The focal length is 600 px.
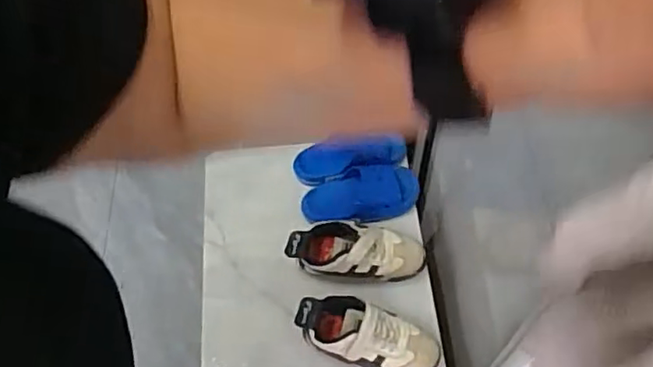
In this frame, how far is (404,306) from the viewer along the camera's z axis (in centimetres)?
83.4

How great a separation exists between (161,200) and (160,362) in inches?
13.92

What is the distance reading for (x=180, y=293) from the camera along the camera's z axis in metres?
1.302

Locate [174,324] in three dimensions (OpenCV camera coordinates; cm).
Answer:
(-32.3, 30.1, 127.5)

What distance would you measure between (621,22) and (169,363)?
119.7 cm

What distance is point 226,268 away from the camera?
2.836ft

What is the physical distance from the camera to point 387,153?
909mm

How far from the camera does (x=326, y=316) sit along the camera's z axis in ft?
2.630

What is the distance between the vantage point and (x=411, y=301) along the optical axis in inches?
32.82

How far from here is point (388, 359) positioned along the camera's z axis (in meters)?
0.749

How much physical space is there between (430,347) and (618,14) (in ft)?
2.066

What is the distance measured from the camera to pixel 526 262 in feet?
2.670

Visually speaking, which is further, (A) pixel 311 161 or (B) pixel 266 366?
(A) pixel 311 161

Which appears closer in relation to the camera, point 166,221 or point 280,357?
point 280,357

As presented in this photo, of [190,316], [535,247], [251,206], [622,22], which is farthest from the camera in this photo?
[190,316]

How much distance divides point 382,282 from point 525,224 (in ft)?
0.697

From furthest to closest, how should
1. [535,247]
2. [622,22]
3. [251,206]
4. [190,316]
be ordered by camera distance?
[190,316] → [251,206] → [535,247] → [622,22]

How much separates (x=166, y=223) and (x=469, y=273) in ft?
2.444

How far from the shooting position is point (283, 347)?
0.820 m

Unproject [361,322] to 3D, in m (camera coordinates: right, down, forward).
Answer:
(0.045, 0.178, 0.761)

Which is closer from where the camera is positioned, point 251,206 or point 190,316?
point 251,206

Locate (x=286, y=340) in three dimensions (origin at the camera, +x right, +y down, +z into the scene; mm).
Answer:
(-56, 218, 824)
